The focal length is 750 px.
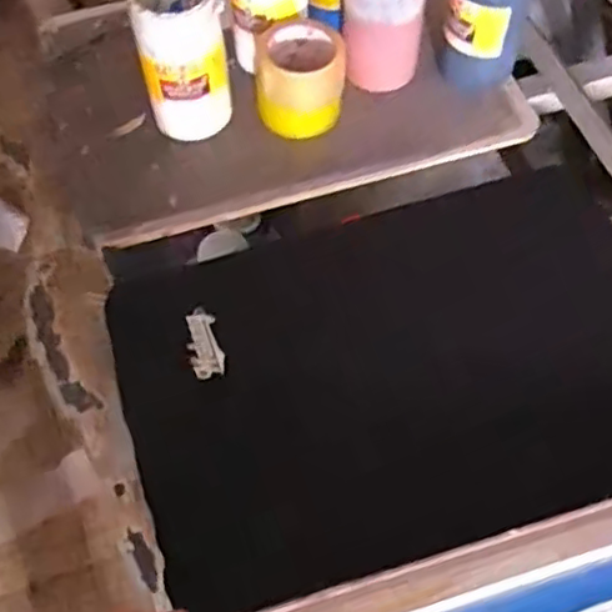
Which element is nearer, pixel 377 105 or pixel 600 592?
pixel 600 592

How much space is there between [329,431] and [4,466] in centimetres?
93.6

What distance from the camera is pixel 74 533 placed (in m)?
1.490

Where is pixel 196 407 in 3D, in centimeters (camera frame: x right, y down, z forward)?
(-13.1, 12.5, 89.7)

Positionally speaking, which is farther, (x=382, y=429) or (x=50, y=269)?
(x=50, y=269)

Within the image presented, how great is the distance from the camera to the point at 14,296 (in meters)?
1.757

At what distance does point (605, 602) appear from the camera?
0.614 meters

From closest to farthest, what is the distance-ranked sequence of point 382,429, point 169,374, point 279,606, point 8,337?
point 279,606, point 169,374, point 382,429, point 8,337

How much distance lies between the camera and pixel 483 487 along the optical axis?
96.6 cm

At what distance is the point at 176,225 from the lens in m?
0.860

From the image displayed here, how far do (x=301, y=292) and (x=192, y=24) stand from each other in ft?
1.015

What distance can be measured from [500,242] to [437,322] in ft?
0.395

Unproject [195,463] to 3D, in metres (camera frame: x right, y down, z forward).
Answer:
(-0.138, 0.200, 0.927)

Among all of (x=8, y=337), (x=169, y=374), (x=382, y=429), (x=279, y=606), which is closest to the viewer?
(x=279, y=606)

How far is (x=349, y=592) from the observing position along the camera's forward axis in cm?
59.3

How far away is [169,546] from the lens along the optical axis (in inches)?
36.56

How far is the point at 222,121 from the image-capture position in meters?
0.913

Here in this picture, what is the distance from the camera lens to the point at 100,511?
151.2cm

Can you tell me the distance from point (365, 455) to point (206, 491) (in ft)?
0.683

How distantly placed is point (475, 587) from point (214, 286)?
0.421 metres

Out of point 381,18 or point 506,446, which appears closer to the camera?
point 381,18

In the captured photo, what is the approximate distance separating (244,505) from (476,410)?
1.059 feet

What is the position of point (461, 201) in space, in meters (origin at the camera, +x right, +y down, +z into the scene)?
(0.181, -0.118, 0.877)
